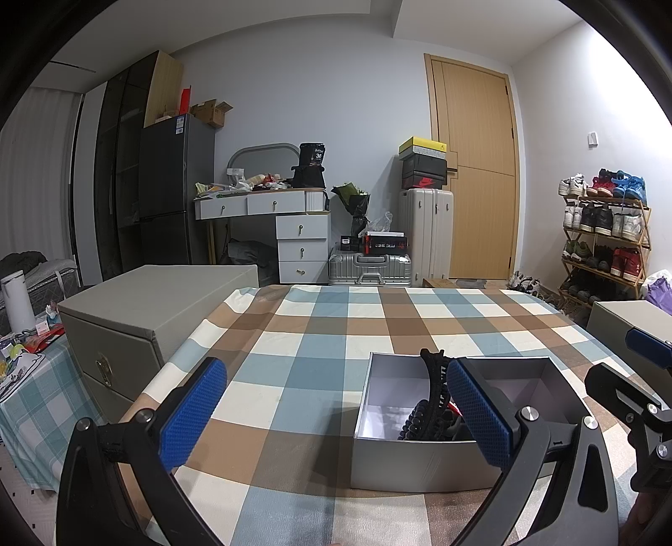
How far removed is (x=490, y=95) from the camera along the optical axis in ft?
5.226

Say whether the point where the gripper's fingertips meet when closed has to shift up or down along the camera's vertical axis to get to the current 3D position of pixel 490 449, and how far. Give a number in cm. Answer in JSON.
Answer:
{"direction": "down", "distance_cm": 1.8}

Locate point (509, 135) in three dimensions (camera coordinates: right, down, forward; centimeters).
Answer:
(162.0, -142.9, 170.2)

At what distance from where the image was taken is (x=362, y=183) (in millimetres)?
1944

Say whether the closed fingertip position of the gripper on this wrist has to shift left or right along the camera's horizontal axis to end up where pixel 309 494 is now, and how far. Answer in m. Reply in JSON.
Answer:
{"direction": "left", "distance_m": 0.019}

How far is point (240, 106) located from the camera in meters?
1.737

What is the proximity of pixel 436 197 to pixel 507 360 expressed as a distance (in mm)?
1509

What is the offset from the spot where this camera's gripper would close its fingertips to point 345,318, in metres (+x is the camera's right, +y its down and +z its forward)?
(0.014, 0.017, 0.303)

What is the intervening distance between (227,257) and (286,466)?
74.62 inches

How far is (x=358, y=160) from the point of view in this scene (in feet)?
6.182

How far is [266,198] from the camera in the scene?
5.073 feet

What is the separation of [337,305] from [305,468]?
33.9 cm

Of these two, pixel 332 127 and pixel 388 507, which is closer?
pixel 388 507

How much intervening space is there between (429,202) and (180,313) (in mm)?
1523

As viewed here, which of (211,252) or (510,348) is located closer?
(510,348)

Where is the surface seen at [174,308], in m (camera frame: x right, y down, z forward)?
(-0.249, 0.032, 0.341)

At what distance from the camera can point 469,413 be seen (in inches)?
3.16

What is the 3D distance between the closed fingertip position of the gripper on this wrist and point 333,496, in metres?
0.112

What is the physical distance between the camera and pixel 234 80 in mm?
1647

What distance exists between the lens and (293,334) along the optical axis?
37.6 cm

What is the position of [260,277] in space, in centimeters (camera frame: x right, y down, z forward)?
(-55.6, -7.1, 182.9)

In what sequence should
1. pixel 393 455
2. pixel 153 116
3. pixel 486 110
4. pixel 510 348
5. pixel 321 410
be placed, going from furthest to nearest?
pixel 486 110
pixel 153 116
pixel 510 348
pixel 321 410
pixel 393 455

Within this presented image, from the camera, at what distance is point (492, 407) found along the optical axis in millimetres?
68

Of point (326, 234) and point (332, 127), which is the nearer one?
point (326, 234)

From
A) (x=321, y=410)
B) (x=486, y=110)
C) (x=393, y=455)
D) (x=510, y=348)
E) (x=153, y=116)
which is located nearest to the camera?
(x=393, y=455)

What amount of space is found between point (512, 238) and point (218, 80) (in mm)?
3154

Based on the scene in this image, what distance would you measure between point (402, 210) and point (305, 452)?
1.840 metres
